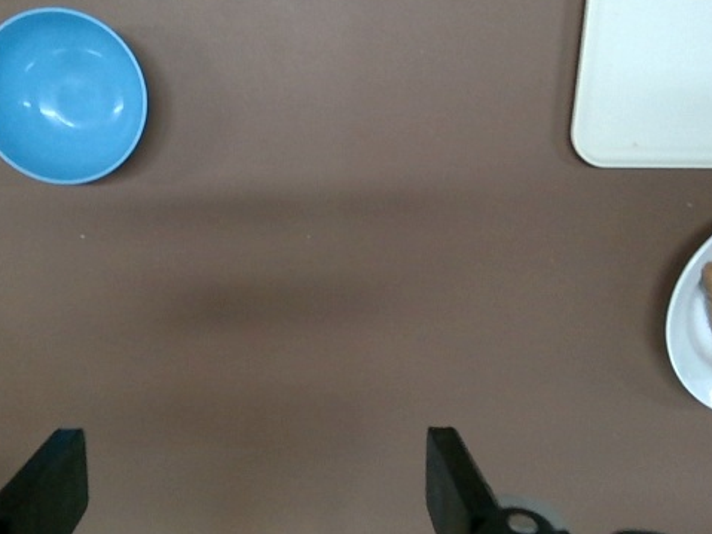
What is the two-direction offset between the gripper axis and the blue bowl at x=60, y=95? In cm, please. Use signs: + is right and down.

(-18.8, -14.0)

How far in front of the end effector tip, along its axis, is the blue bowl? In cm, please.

33.2

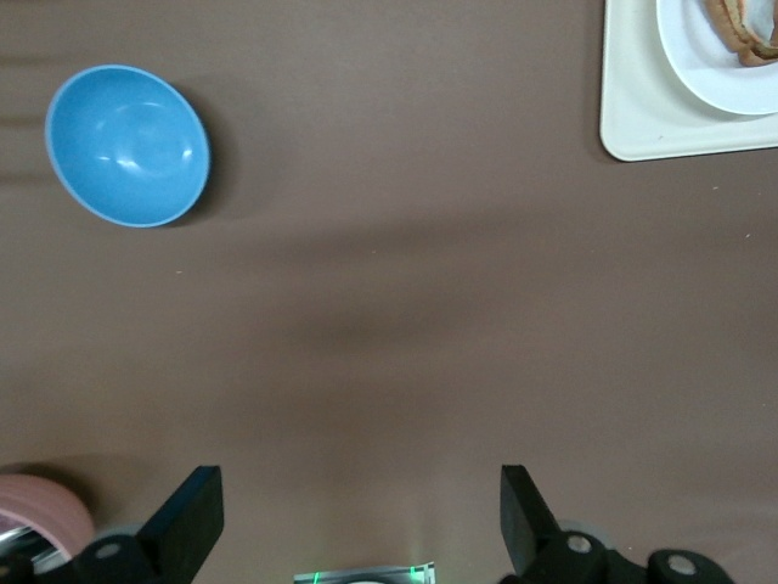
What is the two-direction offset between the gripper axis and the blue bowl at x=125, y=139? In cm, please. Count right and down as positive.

(-24.0, -18.5)

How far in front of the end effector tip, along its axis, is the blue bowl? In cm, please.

29.0

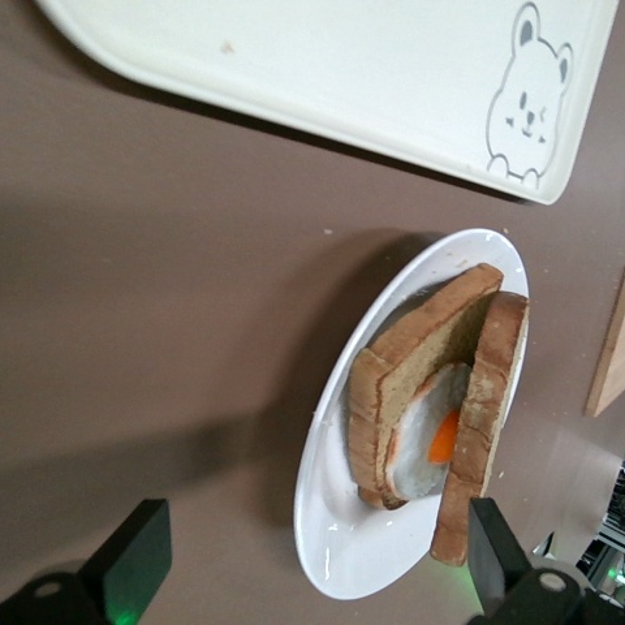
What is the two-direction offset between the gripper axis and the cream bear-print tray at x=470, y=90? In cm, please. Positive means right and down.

(7.5, -17.7)

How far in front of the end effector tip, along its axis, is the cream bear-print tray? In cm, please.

12.7

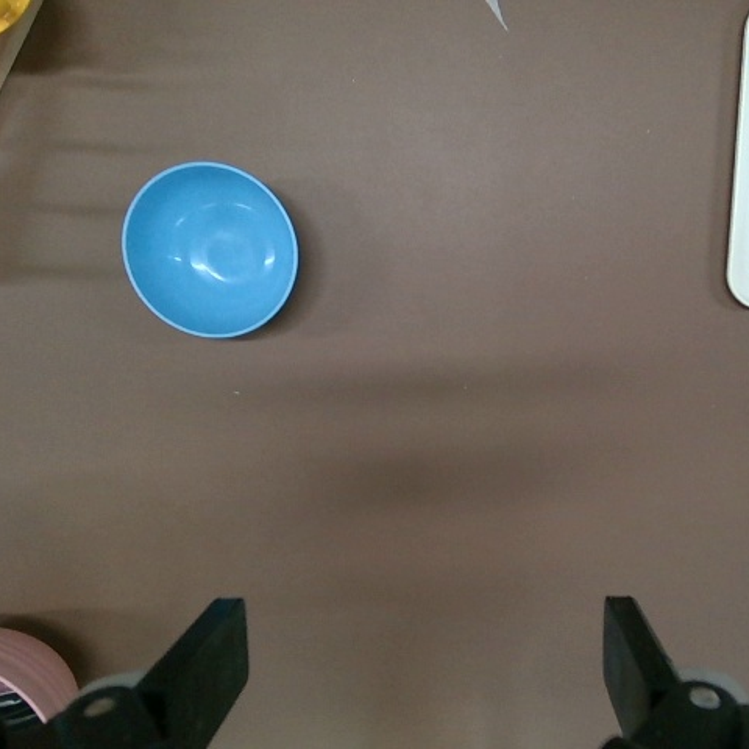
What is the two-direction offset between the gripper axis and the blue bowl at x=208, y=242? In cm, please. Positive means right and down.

(-20.5, -14.8)

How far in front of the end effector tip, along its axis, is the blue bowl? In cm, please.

35.4

